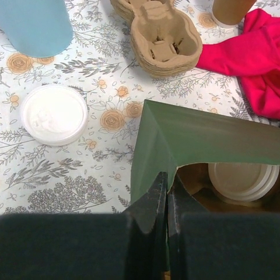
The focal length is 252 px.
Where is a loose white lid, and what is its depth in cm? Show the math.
Location: (54, 114)
Edge pixels: (53, 84), (53, 146)
Size in pixels = 146 - 84 = 62 px
True size ≈ 9.4 cm
Distance = focal length * true size / size in pixels = 252 * 9.4 / 62 = 38.2 cm
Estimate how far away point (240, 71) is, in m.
0.464
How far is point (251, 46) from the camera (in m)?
0.460
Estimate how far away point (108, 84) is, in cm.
43.2
